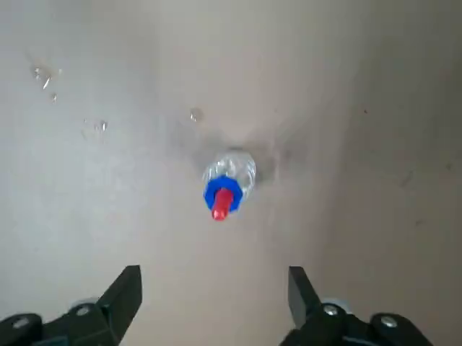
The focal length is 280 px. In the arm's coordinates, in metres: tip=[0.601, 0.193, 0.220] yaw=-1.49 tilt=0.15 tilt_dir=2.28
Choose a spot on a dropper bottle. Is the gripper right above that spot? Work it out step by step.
Dropper bottle: at (227, 183)
Spot straight below the gripper: (236, 210)
Offset right in the picture ≈ -0.008 m
Offset up in the picture ≈ 0.026 m
Picture right, in the arm's axes = (cos(yaw), sin(yaw)) = (cos(-1.49), sin(-1.49)) = (0.081, -0.997)
Picture up, in the arm's axes = (-sin(yaw), cos(yaw)) = (0.997, 0.081)
Move = offset right × picture right + offset up × picture up = -0.008 × (0.081, -0.997) + 0.026 × (0.997, 0.081) = (0.025, 0.010) m
Target = tip + move = (0.601, 0.193) + (0.025, 0.010) = (0.626, 0.203) m
Distance to move = √(0.025² + 0.010²) = 0.027 m
Lined up (within 0.02 m)? 0.027 ≥ 0.02, so no
